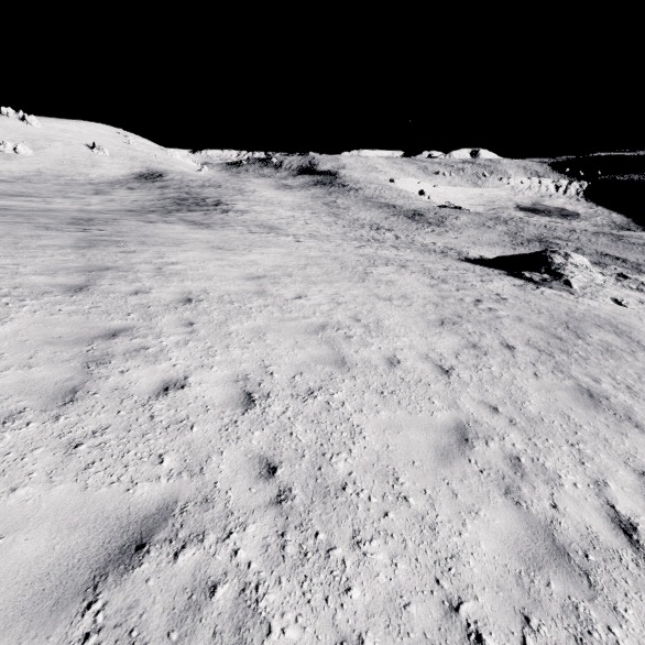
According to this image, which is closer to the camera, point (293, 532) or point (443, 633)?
point (443, 633)

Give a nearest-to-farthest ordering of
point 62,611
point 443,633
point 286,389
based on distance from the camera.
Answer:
point 62,611
point 443,633
point 286,389

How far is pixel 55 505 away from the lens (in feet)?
9.99

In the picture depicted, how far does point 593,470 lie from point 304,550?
440 cm

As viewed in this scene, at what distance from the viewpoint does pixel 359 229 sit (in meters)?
46.2

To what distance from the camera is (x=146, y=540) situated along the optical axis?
9.51 feet

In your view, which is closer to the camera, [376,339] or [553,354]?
[376,339]

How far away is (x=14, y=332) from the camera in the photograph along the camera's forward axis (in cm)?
553

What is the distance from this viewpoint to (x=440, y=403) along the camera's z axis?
5.90 meters

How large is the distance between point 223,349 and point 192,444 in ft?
8.17

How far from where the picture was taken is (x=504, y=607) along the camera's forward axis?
2890mm

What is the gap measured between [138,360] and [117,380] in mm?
610

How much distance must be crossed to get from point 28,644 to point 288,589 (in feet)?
5.48

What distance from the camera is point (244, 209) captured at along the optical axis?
152 ft

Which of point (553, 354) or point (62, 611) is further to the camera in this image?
point (553, 354)

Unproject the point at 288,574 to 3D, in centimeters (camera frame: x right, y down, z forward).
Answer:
(-27, 206, 284)

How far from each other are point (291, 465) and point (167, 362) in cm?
278

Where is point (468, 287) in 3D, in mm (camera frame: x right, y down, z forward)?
(7084, -1678, 17012)

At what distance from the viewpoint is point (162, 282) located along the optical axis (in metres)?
9.14

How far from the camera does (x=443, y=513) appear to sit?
3.70m

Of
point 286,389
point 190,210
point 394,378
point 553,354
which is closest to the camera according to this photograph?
point 286,389

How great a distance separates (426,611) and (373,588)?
0.44m

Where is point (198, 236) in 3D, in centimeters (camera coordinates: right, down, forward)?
(-595, -415, 1716)
